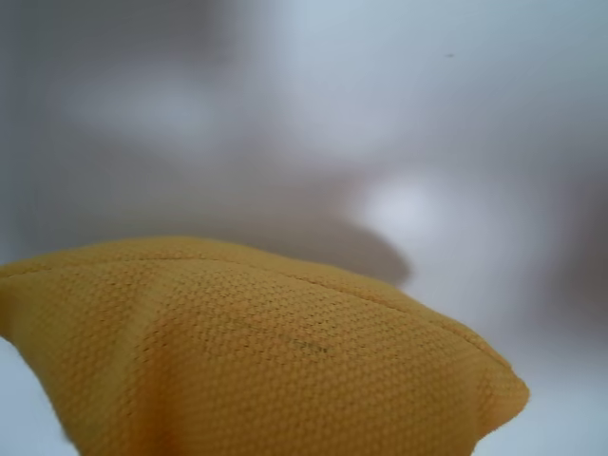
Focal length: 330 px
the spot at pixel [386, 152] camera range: 10.3 cm
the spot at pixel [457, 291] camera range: 13.0 cm
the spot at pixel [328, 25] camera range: 8.7 cm
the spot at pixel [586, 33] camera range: 9.5 cm
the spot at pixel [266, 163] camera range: 10.0 cm
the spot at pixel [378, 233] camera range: 11.4 cm
